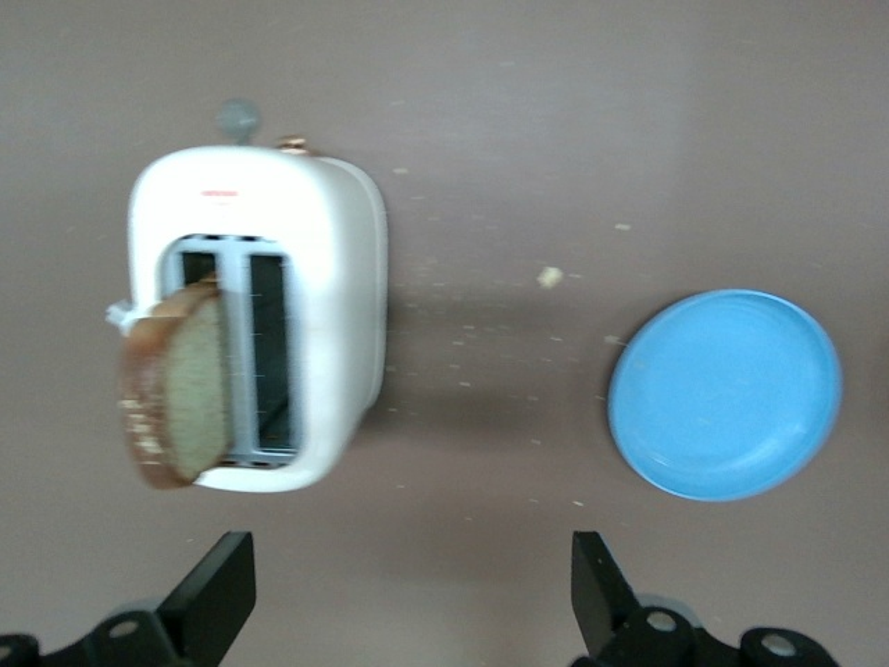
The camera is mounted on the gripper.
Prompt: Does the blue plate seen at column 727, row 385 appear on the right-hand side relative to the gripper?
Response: yes

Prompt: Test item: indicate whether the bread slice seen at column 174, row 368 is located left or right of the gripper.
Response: left

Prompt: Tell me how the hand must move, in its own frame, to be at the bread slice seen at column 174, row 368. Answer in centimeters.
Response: left by 13.3 centimeters, then up by 3.7 centimeters, then forward by 11.9 centimeters

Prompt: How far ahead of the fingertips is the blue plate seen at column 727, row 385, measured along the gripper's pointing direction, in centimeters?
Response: approximately 33.0 centimeters

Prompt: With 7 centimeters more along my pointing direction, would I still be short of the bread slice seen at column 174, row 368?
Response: yes

